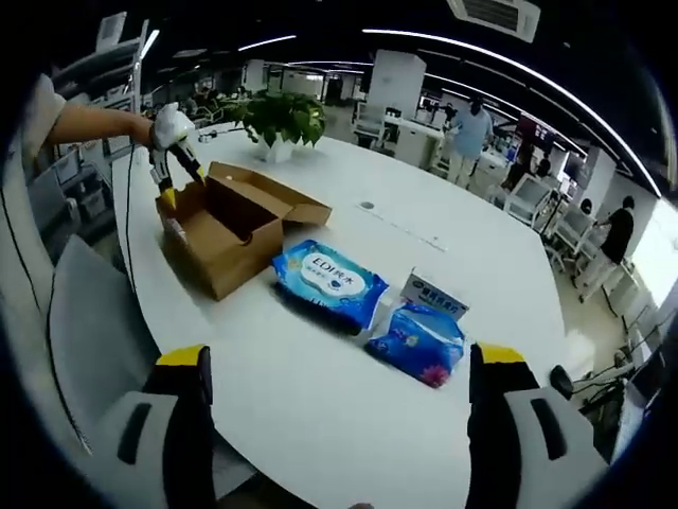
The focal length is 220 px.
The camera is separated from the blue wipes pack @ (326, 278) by 34.4 cm.
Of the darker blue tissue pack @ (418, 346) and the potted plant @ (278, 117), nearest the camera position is the darker blue tissue pack.
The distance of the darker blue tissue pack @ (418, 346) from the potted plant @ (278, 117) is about 77.9 cm.
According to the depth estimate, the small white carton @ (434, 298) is 34.1 cm from the camera.
